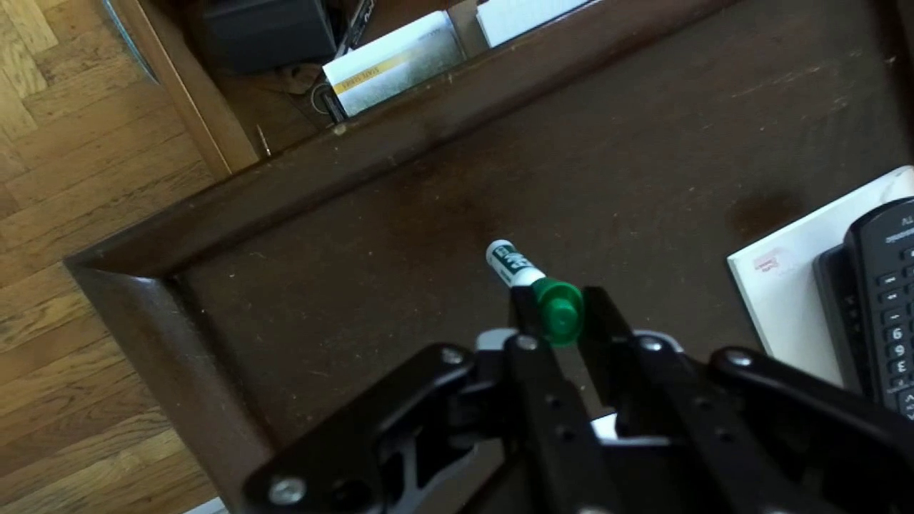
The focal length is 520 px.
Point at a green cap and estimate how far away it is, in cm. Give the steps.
Location: (560, 298)
Edges: (553, 279), (572, 344)
Size in the image = sqrt((572 - 553)^2 + (344 - 279)^2) = 68 px
Real size ≈ 2.1 cm
Distance from the camera = focal length * real size / size in the image = 520 * 2.1 / 68 = 16.1 cm
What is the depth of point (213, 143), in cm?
32.3
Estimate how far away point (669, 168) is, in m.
0.32
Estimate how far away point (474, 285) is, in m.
0.32
